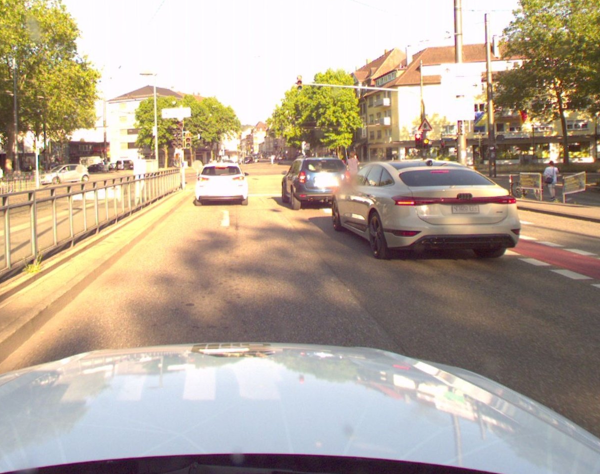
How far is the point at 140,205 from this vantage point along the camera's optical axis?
1260 centimetres

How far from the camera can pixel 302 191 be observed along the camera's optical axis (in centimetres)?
1447

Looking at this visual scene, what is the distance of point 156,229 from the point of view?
1082cm

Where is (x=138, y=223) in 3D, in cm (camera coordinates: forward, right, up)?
(1069, -371, 28)

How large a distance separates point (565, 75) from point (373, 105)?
39.0 meters

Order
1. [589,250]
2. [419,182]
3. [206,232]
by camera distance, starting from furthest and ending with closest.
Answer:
1. [206,232]
2. [589,250]
3. [419,182]

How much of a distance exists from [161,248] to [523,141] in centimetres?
6798

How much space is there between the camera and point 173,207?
14495mm

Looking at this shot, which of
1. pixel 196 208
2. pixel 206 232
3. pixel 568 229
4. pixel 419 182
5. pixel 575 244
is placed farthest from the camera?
pixel 196 208

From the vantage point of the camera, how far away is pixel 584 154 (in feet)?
221

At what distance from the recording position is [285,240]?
923 cm

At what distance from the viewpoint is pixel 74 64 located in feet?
169

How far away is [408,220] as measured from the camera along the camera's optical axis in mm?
7004

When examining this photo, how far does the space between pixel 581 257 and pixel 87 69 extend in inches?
2216

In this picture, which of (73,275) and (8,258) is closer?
(8,258)

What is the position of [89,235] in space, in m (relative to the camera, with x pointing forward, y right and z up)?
(8.32, -3.78, -0.01)

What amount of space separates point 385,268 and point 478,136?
216 ft

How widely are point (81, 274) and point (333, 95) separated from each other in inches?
2767

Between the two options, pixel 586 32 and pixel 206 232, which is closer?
pixel 206 232

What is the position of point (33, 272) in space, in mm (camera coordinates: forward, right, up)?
(5652, -3274, -449)

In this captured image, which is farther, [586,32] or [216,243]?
[586,32]

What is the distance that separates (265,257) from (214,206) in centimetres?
885

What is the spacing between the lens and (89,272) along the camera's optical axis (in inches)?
240
